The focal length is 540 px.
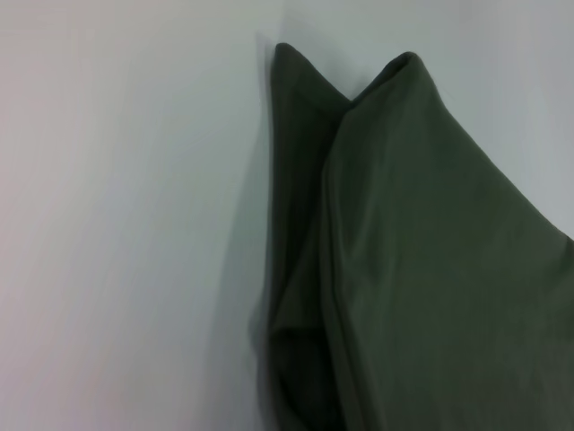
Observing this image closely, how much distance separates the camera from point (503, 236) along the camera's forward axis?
0.339 metres

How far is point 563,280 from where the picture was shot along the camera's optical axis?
0.395 metres

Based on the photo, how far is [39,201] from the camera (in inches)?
6.28

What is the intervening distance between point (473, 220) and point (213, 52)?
0.177 meters

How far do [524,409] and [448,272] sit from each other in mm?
99

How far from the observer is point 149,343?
17.0 centimetres

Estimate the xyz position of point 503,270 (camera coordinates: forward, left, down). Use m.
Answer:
(0.337, -0.136, 0.032)

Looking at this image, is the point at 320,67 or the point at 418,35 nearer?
the point at 320,67

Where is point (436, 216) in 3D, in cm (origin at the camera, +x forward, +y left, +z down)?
(29.0, -8.2, -0.1)

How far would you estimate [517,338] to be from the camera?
33.6cm

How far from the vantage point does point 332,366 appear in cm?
19.7

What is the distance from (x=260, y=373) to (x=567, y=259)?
0.300 m

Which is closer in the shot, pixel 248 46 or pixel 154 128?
pixel 154 128

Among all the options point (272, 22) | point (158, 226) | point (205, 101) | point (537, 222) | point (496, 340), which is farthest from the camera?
point (537, 222)

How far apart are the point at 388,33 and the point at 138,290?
0.269 m

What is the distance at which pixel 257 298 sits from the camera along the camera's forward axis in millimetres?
208

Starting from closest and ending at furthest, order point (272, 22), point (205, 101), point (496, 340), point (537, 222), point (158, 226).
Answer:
point (158, 226) < point (205, 101) < point (272, 22) < point (496, 340) < point (537, 222)

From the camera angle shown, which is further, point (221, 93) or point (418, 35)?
point (418, 35)

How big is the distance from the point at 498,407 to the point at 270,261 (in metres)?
0.166

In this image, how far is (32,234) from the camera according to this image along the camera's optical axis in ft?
0.509

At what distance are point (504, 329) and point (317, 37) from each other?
0.201m

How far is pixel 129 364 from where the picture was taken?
16.3cm

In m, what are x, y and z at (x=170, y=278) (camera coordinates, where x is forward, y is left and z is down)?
(0.183, 0.037, 0.020)
